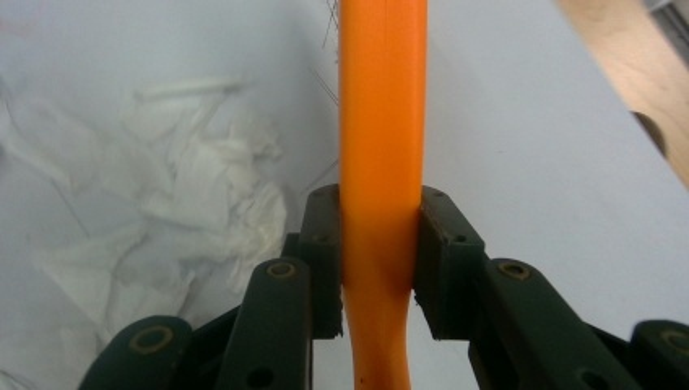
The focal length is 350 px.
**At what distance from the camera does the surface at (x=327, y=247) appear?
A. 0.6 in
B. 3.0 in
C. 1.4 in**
B

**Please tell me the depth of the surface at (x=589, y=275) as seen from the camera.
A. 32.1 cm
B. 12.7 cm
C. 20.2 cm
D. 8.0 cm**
C

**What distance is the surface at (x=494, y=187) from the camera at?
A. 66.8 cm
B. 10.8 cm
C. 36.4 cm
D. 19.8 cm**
D

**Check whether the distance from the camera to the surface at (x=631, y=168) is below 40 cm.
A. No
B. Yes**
B

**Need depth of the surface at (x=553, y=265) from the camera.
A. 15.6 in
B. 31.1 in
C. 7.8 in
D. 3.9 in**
C

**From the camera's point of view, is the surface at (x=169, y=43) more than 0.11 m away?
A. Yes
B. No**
A

